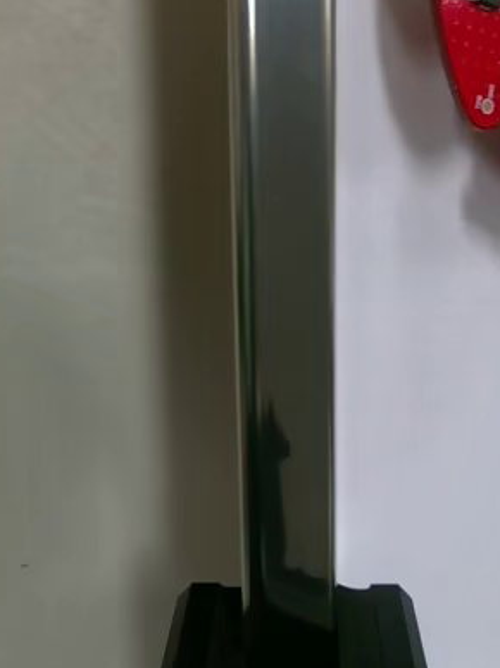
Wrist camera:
- For pixel (493, 42) and pixel (402, 480), which is farther from the camera? Format: JSON
- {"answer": "pixel (402, 480)"}
- Tell me the distance between pixel (426, 573) and pixel (493, 42). Answer in metres. Format: JSON
- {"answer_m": 0.108}
- Tell me which of pixel (404, 209) and pixel (426, 573) is more distant from the lens. Format: JSON
- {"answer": "pixel (426, 573)"}
- distance from camera to pixel (345, 173), in metres? Format: JSON
- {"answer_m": 0.120}
